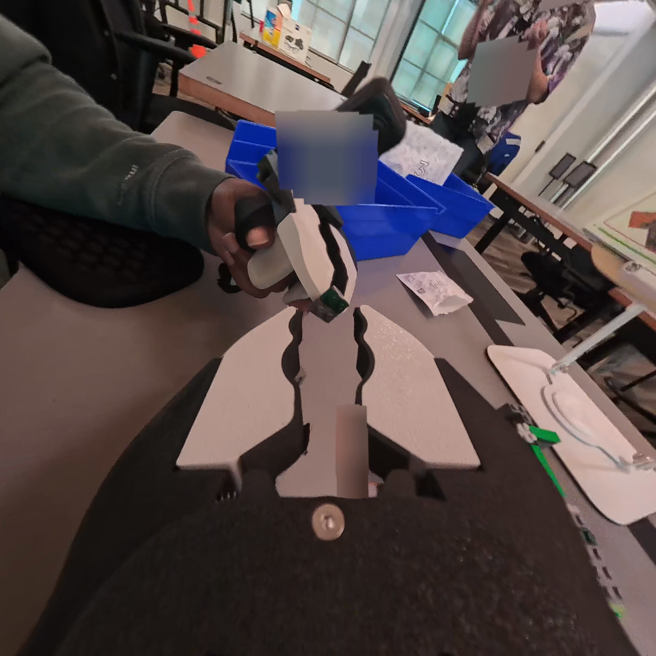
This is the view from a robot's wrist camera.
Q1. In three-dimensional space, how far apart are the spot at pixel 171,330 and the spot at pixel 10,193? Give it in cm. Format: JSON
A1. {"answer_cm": 17.9}

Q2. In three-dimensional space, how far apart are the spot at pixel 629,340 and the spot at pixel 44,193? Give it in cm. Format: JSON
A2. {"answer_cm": 197.5}

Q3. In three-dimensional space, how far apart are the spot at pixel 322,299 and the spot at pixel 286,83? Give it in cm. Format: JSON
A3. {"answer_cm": 129.8}

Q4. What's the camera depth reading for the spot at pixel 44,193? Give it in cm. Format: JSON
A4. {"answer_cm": 23.3}

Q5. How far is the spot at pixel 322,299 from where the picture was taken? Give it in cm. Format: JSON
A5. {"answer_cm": 14.5}

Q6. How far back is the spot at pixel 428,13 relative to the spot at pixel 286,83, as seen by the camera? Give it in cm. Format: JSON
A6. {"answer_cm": 381.7}

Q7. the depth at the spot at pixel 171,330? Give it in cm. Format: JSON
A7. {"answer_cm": 23.7}

